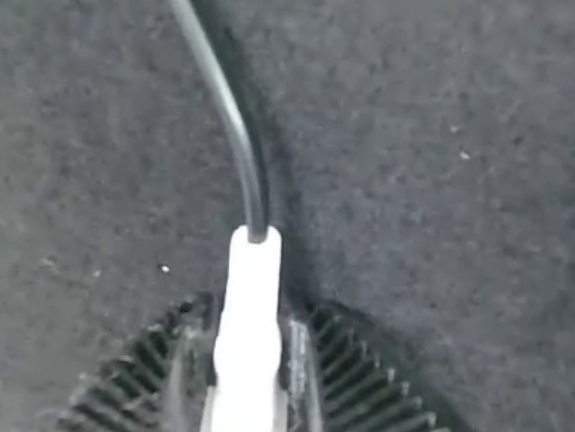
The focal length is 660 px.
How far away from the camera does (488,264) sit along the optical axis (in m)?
0.101

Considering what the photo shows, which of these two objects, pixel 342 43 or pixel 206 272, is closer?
pixel 342 43

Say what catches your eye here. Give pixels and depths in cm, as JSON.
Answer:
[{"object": "white two-prong plug", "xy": [246, 378], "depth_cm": 11.4}]

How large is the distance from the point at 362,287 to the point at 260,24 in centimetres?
4.5

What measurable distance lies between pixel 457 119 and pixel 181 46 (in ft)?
0.140

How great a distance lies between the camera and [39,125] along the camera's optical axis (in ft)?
0.390

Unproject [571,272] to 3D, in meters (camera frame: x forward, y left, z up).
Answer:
(0.097, -0.042, -0.008)

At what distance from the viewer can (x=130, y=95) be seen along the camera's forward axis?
0.109 meters

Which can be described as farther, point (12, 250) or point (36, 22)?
point (12, 250)

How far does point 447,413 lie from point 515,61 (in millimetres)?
49

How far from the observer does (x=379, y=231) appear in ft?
0.344

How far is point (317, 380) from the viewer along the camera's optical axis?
0.104 m

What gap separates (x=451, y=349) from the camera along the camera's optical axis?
111 mm

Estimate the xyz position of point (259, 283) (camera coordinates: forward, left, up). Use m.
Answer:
(0.110, 0.005, -0.011)

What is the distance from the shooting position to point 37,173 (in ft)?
0.408

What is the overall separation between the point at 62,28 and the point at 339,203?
52 millimetres

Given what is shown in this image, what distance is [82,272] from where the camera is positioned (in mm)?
133
